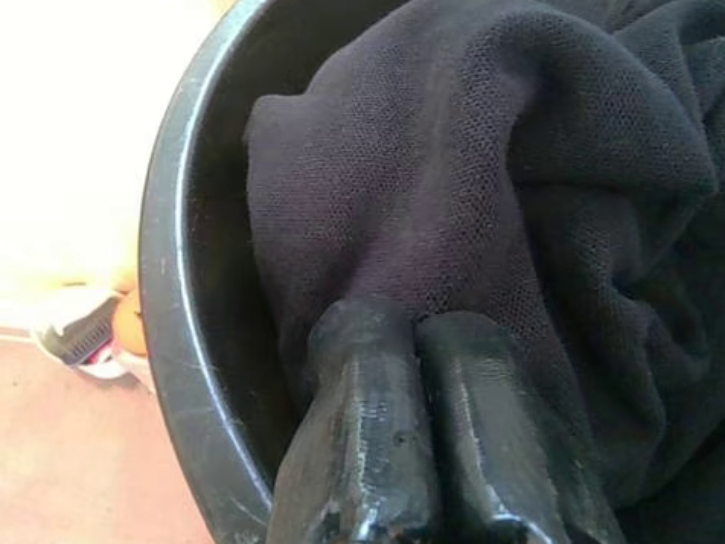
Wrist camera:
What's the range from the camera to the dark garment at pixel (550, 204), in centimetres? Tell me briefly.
The distance between the lens and the dark garment at pixel (550, 204) is 10.9 centimetres.
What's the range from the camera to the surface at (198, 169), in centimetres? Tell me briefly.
The distance between the lens and the surface at (198, 169) is 13.3 centimetres.
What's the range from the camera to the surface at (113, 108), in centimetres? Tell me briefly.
The distance between the lens and the surface at (113, 108) is 48.5 centimetres.
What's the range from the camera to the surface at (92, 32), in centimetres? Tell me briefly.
The distance between the lens and the surface at (92, 32) is 41.7 centimetres.
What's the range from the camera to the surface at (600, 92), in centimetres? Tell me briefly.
The distance between the lens and the surface at (600, 92) is 9.9 centimetres.
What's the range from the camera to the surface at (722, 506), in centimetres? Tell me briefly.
The distance between the lens and the surface at (722, 506) is 11.7 centimetres.
